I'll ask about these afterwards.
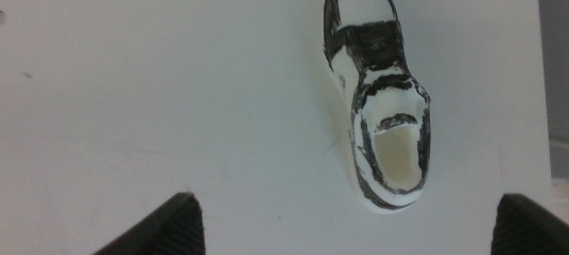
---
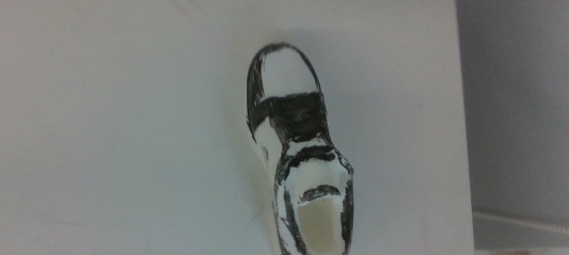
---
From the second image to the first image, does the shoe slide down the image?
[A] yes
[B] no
[B]
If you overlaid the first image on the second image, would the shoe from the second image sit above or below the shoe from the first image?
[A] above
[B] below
[B]
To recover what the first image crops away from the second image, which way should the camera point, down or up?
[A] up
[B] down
[A]
